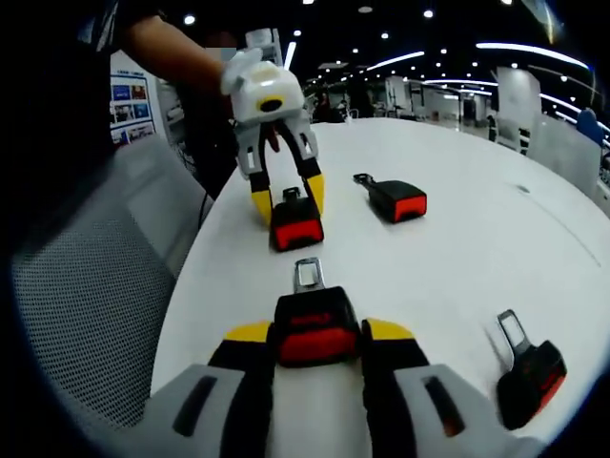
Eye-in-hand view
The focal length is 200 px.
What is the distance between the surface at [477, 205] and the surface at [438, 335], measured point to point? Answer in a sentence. My estimate is 8.6 in.
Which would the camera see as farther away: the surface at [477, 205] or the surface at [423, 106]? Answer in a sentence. The surface at [423, 106] is the more distant one.
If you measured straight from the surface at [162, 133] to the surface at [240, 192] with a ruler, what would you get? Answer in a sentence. My estimate is 87.7 in.
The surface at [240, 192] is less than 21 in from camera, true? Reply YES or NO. YES
